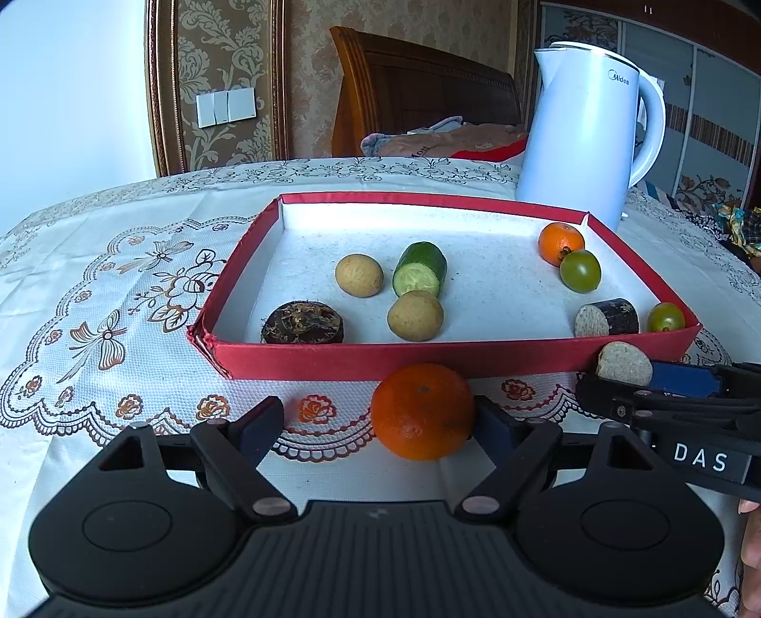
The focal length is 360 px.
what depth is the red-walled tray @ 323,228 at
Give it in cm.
Looks like 31.4 centimetres.
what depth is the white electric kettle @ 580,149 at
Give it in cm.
Looks like 32.7 centimetres.
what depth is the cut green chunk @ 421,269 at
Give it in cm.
Looks like 21.6 centimetres.
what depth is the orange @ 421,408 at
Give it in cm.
Looks like 13.3 centimetres.
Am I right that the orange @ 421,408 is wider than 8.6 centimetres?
no
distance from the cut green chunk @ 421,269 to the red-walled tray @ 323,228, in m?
~0.133 metres
